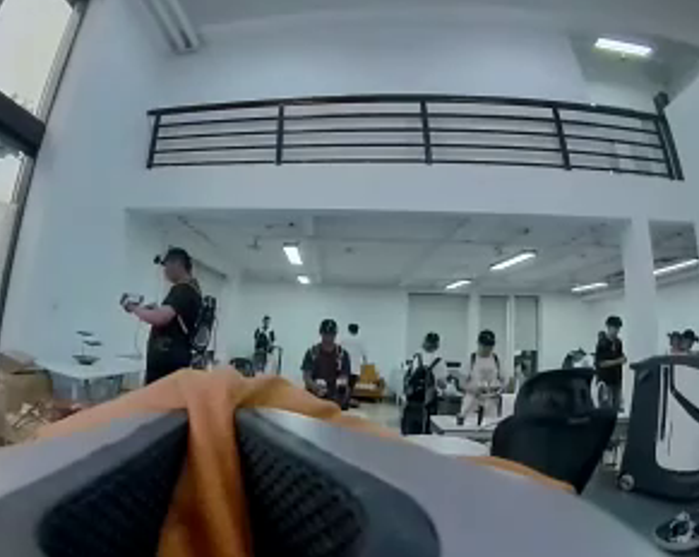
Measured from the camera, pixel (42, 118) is 7 feet away.
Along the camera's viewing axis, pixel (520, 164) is 12 feet out.
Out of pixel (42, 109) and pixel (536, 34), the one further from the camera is pixel (536, 34).
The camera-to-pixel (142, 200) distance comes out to 10 feet.
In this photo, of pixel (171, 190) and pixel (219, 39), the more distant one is pixel (219, 39).
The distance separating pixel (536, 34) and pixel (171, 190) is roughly 15 feet.
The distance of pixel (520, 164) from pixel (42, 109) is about 15 feet.
